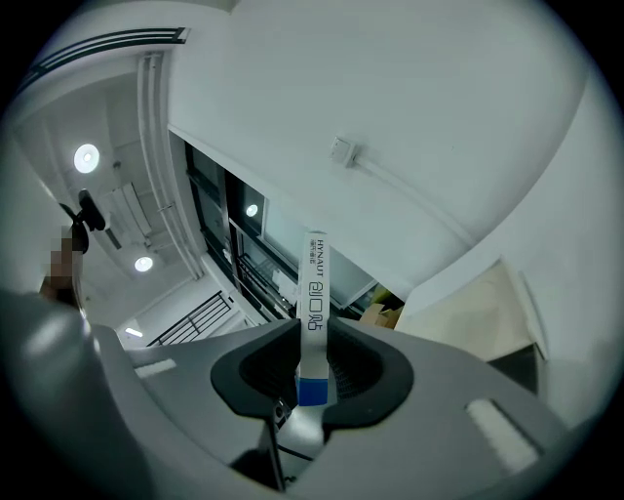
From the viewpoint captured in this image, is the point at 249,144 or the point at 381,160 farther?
the point at 249,144

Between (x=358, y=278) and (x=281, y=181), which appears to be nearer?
(x=281, y=181)

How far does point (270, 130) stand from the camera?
0.560 m

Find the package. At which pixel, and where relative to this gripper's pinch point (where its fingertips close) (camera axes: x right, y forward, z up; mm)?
(315, 293), offset (7, 1, 17)

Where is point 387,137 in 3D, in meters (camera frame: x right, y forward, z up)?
(0.214, 0.354, 0.323)

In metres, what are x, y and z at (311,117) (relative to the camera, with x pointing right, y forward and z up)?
(-0.014, 0.441, 0.470)

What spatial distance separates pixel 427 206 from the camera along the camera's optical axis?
0.382m

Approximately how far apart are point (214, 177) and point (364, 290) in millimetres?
2591

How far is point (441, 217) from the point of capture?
36.9cm

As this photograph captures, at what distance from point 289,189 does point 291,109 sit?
34.6cm

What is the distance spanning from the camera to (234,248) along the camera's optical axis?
7.274 ft

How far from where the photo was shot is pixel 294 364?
9.2 centimetres

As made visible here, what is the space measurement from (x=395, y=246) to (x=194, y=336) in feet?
15.478

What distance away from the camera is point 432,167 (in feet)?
1.062

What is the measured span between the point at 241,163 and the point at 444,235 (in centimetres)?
105.7

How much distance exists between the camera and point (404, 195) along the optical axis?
412mm

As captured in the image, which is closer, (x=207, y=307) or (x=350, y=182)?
(x=350, y=182)

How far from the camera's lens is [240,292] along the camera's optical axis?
3.345 m
